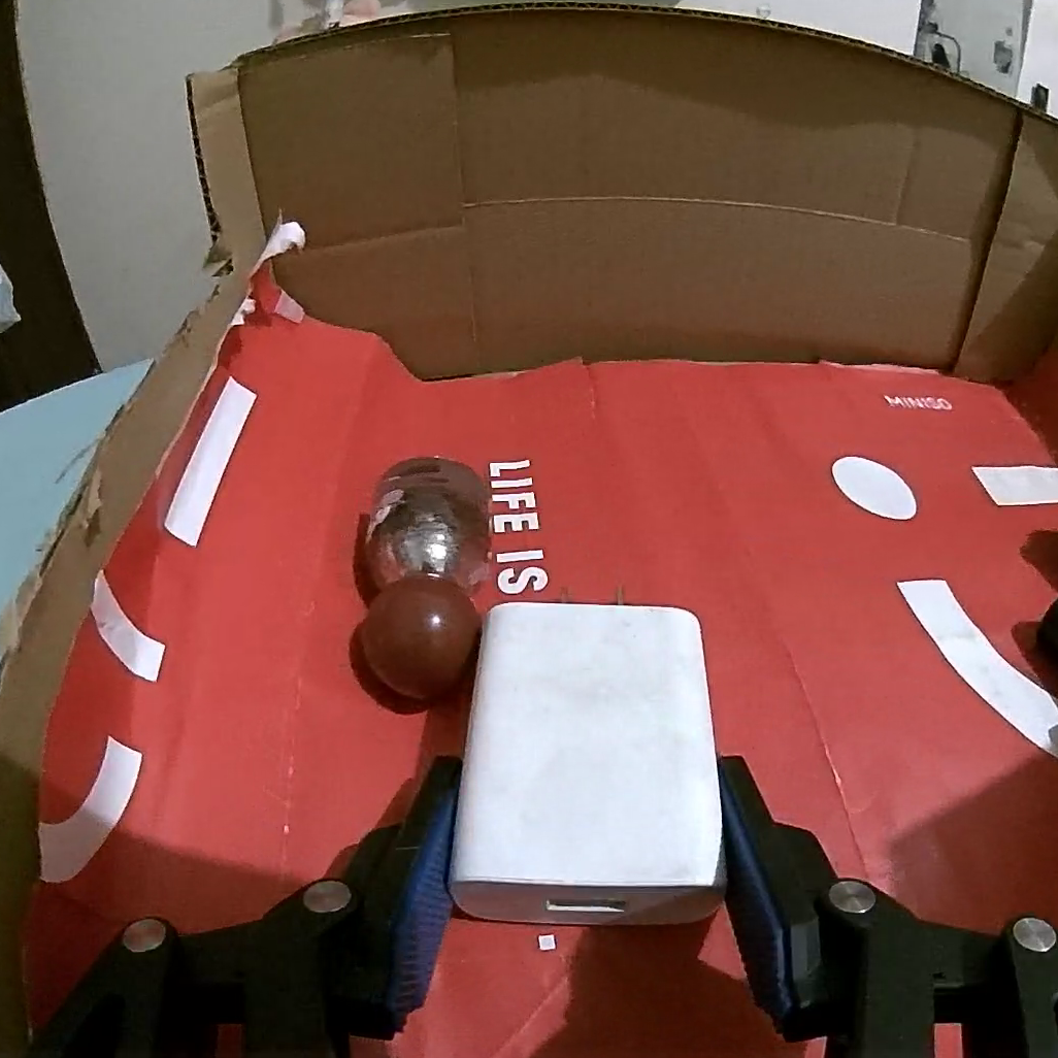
Q1. narrower than 1 inch, the white charger block seen at [588, 789]?
A1. no

Q2. Tell me the distance between the brown ball seen at [422, 626] and the cardboard box seen at [507, 188].
A2. around 5.9 inches

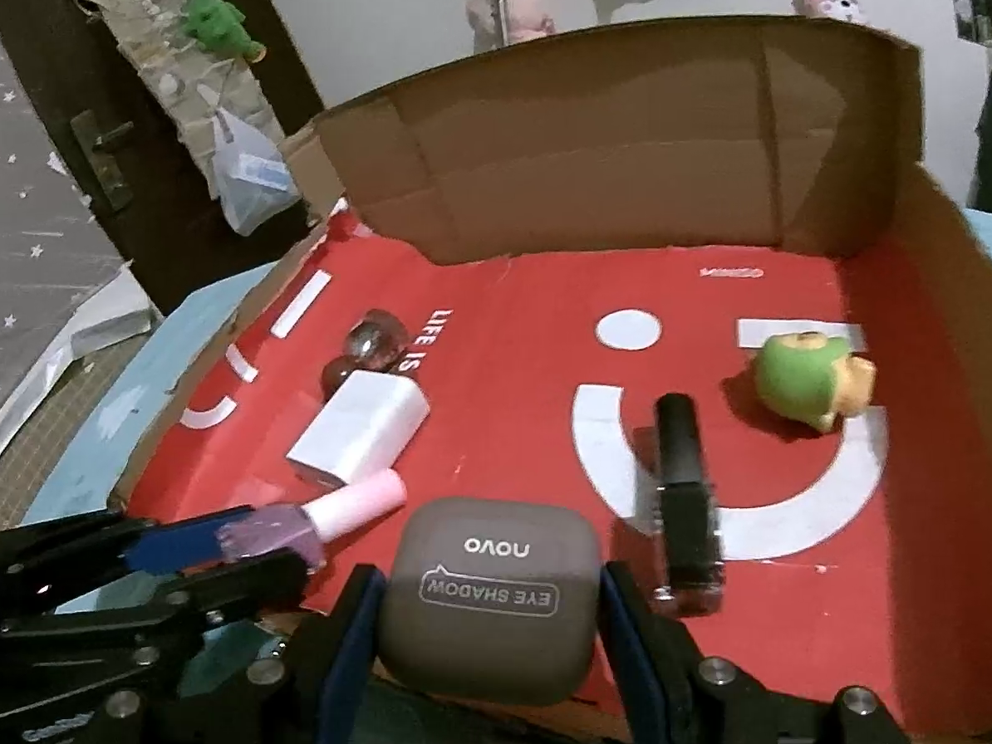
Q3. narrower than 0.8 inches, the mauve case seen at [488, 613]?
A3. no

Q4. Tell me the distance between the mauve case seen at [488, 613] and the corrugated cardboard box seen at [775, 133].
A4. around 10.2 inches

